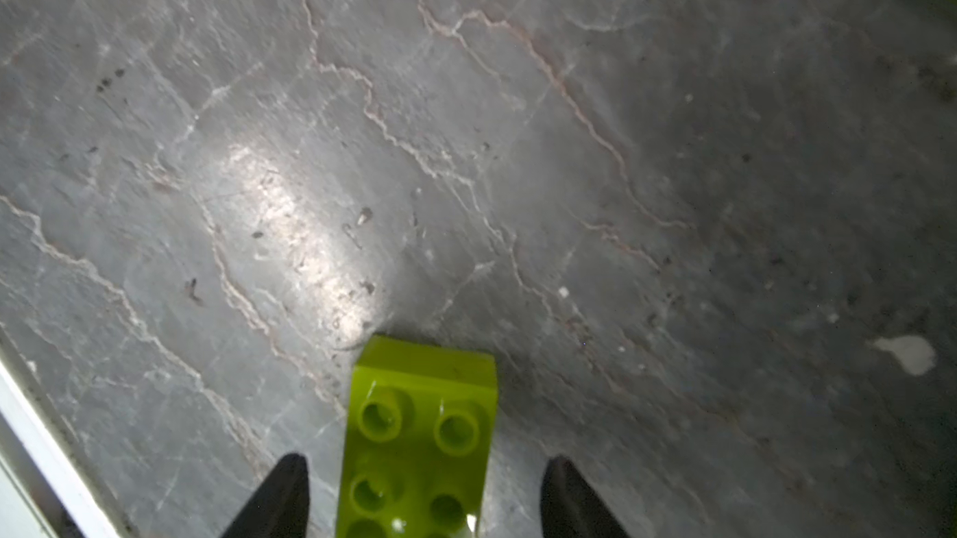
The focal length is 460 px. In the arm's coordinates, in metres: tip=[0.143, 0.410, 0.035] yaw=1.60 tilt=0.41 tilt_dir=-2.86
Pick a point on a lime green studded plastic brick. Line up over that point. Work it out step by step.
Lime green studded plastic brick: pixel (421, 421)
Going straight down, the gripper lands at: (423, 468)
Offset right in the picture ≈ -0.001 m
Offset up in the picture ≈ 0.010 m
Picture right, in the arm's axes = (cos(yaw), sin(yaw)) = (cos(1.60), sin(1.60)) = (-0.029, 1.000)
Picture up, in the arm's axes = (-sin(yaw), cos(yaw)) = (-1.000, -0.029)
Move = offset right × picture right + offset up × picture up = -0.001 × (-0.029, 1.000) + 0.010 × (-1.000, -0.029) = (-0.010, -0.001) m
Target = tip + move = (0.143, 0.410) + (-0.010, -0.001) = (0.133, 0.409) m
Distance to move = √((-0.010)² + (-0.001)²) = 0.010 m
Lined up before moving (within 0.02 m)? 0.010 < 0.02, so yes
